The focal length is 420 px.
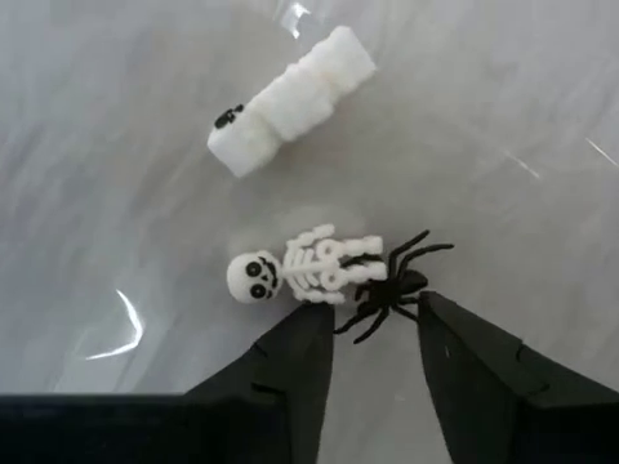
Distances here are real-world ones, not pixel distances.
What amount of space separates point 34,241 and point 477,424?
8.4cm

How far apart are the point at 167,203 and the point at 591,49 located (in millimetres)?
90

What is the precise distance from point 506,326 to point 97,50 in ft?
0.34

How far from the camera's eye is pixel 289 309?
93mm

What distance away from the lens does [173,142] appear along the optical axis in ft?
0.25

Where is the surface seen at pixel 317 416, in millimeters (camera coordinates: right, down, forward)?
(2, 37, 83)

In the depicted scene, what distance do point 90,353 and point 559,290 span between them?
107 mm

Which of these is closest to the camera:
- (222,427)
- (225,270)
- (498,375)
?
(222,427)

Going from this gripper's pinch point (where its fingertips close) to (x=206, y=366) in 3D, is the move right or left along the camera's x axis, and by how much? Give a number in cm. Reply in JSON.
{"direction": "left", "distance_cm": 4.0}

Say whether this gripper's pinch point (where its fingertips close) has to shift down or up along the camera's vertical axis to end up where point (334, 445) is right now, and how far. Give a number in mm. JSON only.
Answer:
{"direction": "down", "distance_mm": 35}

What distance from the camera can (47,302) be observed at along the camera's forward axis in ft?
0.27

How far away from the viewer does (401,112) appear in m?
0.08

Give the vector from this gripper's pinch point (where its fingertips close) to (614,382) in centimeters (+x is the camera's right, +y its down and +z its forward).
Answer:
(7.0, 2.3, 0.4)

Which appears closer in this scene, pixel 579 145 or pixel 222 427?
pixel 222 427

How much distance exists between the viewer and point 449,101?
0.08 metres

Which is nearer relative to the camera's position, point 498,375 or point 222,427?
point 222,427

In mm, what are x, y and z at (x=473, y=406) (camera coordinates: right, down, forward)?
(28, 30, 70)

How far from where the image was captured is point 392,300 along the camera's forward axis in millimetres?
95

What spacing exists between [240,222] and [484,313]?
0.206 feet

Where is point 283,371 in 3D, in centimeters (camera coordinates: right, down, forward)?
(-0.4, 2.2, 6.5)

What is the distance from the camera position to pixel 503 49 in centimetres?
8.0

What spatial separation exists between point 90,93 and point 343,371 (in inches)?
3.04

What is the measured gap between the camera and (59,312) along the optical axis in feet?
0.27

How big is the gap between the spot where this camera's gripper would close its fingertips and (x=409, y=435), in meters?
0.04

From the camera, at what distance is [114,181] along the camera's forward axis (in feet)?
0.24

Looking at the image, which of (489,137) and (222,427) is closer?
(222,427)

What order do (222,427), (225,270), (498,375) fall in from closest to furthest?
(222,427) → (498,375) → (225,270)
